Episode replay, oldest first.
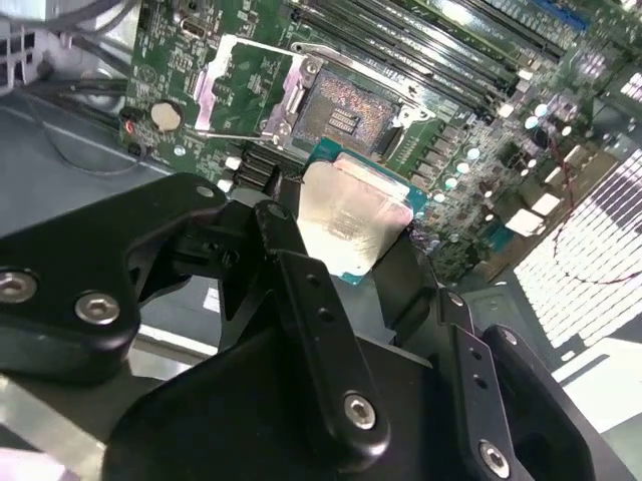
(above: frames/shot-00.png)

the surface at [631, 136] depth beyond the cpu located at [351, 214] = 10 cm.
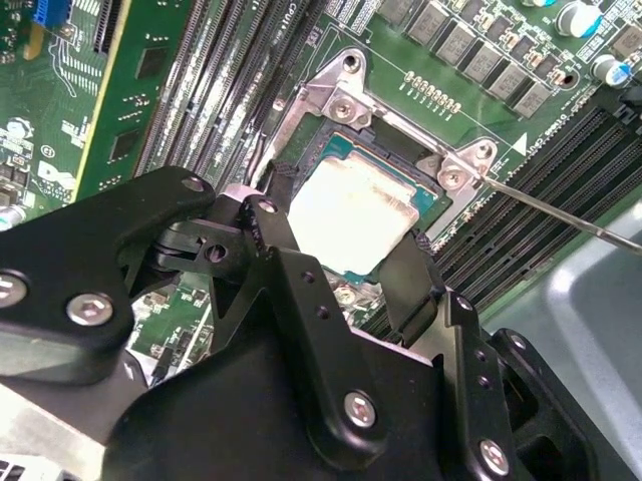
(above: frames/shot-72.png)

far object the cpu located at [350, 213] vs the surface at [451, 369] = The cpu located at [350, 213].
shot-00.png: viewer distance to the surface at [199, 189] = 10 cm.
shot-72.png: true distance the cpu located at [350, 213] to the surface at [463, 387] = 8 cm.
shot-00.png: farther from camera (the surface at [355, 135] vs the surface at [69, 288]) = The surface at [355, 135].
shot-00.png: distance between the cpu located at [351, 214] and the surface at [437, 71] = 16 cm.
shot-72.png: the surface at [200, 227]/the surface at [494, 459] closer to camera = The surface at [494, 459].
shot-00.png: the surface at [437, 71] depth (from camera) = 25 cm.
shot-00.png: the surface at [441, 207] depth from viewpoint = 32 cm.
